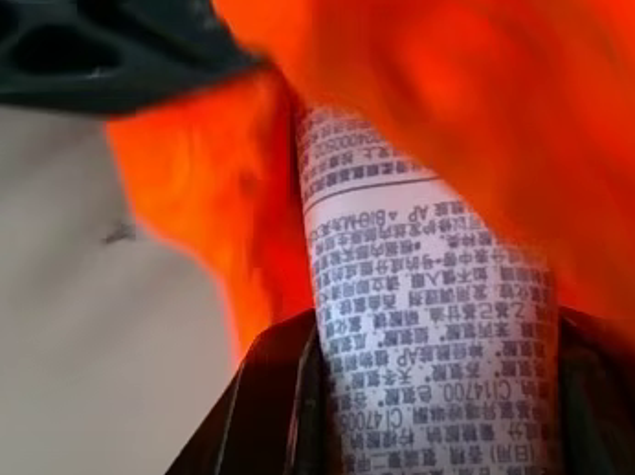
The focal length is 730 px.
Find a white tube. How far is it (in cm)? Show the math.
Pixel: (426, 380)
Edge pixels: (331, 414), (556, 403)
Size in the image = √((556 − 331)² + (414 − 403)²) = 225 px
Actual size ≈ 2.4 cm
Distance = focal length × actual size ÷ size in the image = 730 × 2.4 ÷ 225 = 7.8 cm
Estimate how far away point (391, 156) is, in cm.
8.0
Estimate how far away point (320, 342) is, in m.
0.085
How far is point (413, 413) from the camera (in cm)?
7.2
